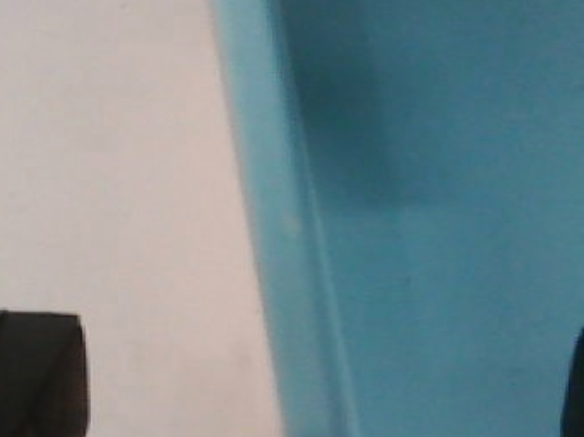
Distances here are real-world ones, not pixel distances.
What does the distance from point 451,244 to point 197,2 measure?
9.7 centimetres

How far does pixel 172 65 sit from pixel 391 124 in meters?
0.084

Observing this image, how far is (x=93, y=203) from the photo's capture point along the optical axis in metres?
0.239

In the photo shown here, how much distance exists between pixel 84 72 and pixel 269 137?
0.312 feet

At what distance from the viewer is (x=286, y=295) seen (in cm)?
18.0

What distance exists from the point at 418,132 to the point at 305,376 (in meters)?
0.058

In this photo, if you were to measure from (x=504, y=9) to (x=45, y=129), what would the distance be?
135mm

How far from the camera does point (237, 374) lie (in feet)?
0.728

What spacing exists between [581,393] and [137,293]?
149mm

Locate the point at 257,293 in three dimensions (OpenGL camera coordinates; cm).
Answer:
(-0.9, -1.9, -21.7)

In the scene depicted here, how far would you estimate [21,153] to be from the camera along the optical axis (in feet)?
0.789

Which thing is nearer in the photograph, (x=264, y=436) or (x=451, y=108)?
(x=451, y=108)

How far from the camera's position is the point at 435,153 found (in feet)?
0.556

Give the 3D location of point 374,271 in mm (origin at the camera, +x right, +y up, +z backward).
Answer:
(18, -12, -187)

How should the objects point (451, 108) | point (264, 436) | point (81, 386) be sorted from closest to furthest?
point (81, 386) < point (451, 108) < point (264, 436)

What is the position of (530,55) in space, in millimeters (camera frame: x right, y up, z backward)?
(47, 32, -167)

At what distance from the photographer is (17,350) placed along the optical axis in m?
0.102

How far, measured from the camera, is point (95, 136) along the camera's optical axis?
24.0 centimetres

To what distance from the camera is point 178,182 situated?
0.234 metres

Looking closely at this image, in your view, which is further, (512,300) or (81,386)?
(512,300)

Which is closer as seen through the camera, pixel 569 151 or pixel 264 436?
pixel 569 151

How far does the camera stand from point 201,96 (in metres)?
0.225

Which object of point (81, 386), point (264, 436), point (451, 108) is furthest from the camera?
point (264, 436)
